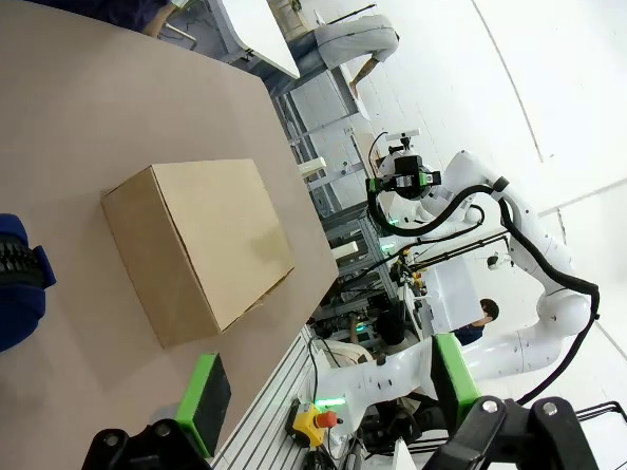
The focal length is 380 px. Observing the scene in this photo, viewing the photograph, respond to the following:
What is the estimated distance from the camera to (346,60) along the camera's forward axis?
2.883 meters

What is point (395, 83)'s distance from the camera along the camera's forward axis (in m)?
3.838

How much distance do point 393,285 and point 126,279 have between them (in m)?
2.310

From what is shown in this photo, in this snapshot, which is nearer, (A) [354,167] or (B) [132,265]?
(B) [132,265]

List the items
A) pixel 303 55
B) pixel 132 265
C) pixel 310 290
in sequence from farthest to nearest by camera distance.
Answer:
1. pixel 303 55
2. pixel 310 290
3. pixel 132 265

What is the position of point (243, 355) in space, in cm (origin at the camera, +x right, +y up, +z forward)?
(-10.1, -17.2, 52.5)

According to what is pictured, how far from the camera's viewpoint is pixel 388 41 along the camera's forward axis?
268.3 centimetres

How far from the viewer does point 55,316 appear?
0.911 feet

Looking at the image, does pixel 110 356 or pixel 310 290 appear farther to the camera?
pixel 310 290

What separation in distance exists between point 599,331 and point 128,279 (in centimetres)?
415.8

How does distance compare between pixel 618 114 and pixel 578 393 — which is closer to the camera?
pixel 578 393

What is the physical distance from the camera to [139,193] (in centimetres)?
35.3

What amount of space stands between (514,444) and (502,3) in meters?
4.544

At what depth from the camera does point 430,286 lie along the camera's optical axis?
9.095 ft

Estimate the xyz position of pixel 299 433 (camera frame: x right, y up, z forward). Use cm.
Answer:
(-3.3, -44.0, 77.2)

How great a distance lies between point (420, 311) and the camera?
269.2 cm

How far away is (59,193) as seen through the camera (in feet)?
1.052

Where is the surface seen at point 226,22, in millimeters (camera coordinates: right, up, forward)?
(-244, 589, 935)

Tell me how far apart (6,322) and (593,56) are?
4736 millimetres

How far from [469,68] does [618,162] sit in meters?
1.943

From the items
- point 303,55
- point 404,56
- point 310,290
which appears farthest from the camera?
point 404,56

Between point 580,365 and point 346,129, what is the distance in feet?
10.801

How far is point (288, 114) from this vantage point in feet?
13.071
